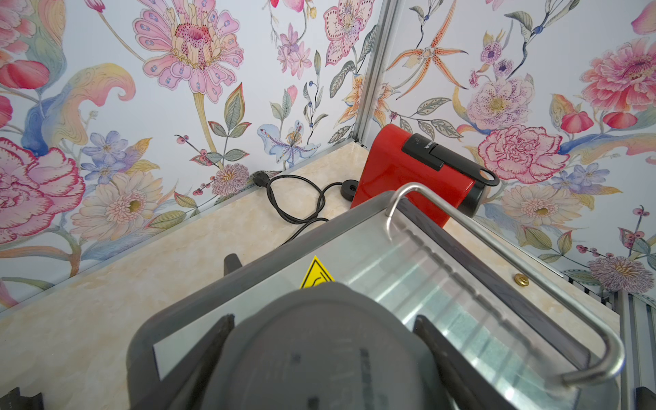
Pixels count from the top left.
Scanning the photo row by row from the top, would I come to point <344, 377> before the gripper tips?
No.
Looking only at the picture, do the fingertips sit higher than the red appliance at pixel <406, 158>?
No.
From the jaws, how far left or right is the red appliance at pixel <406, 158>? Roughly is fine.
14cm right, roughly.
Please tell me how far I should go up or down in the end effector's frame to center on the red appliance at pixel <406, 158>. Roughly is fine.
The gripper should go 3cm down.
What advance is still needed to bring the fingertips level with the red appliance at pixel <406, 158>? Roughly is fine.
About 33cm along the axis.
